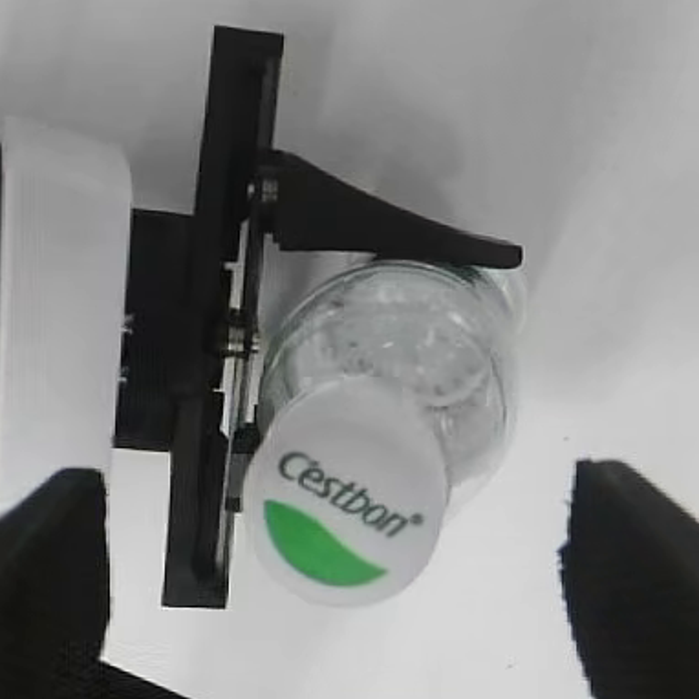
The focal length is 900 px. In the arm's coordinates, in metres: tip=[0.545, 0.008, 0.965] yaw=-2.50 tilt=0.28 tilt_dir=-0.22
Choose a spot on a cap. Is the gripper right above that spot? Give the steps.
Cap: at (341, 500)
Going straight down, the gripper lands at: (355, 492)
Gap right in the image ≈ -0.002 m
Gap up in the image ≈ -0.001 m
Image right, in the arm's axes = (cos(yaw), sin(yaw)) = (cos(-2.50), sin(-2.50)) = (-0.801, -0.598)
Image up, in the arm's axes = (-sin(yaw), cos(yaw)) = (0.598, -0.801)
Move = gap right × image right + gap up × image up = -0.002 × (-0.801, -0.598) + (-0.001) × (0.598, -0.801) = (0.001, 0.002) m
Target = tip + move = (0.545, 0.008) + (0.001, 0.002) = (0.546, 0.010) m
Length of the move = √(0.001² + 0.002²) = 0.002 m
Lined up (within 0.02 m)? 0.002 < 0.02, so yes
